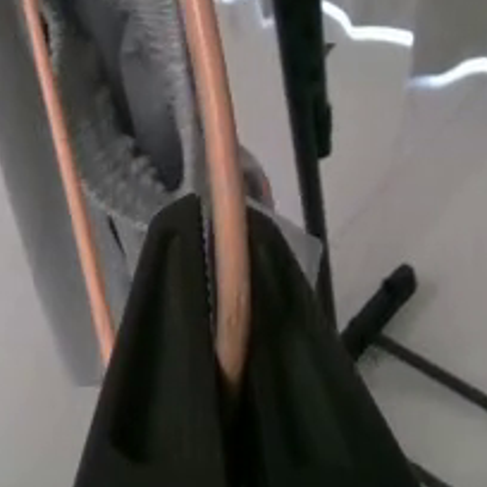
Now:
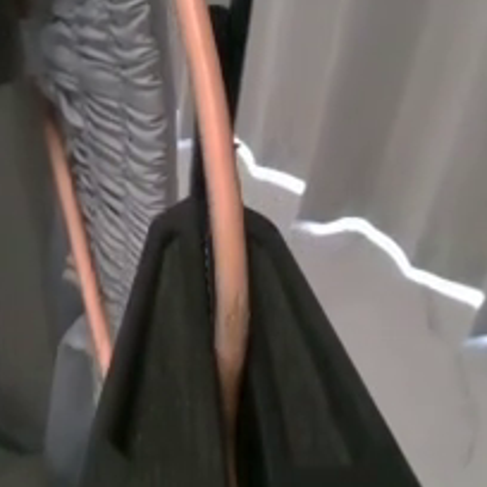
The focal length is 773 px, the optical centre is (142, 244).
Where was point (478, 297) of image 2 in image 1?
out of view
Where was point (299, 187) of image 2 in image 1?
[407, 39]
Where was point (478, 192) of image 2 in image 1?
out of view
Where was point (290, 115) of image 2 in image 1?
out of view
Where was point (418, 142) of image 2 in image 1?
out of view
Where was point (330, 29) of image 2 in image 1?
out of view
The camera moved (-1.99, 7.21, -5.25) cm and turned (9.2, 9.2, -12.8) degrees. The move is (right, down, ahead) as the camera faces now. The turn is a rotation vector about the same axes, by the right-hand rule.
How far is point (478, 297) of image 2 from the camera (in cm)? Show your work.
Same point in image 1: out of view, so can't triangulate
Estimated depth ≈ 145.0 cm
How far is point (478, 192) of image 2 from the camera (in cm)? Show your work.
Same point in image 1: out of view, so can't triangulate
Estimated depth ≈ 136.1 cm
